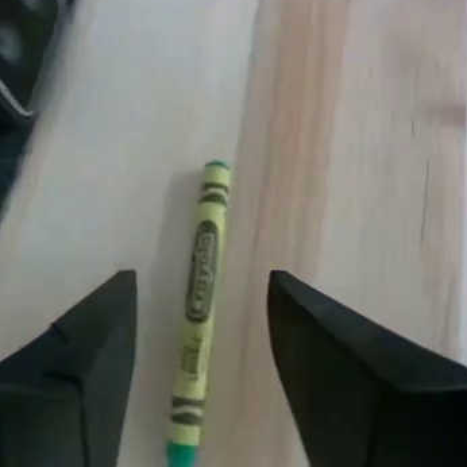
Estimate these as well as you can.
Only counting the approach direction, the yellow-green crayon at <209, 226> is forward of the fingertip plane by 0.02 m.
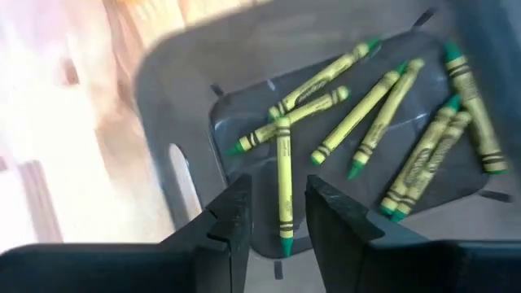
Only counting the approach direction, the yellow-green crayon at <460, 73> is forward of the fingertip plane by 0.09 m.
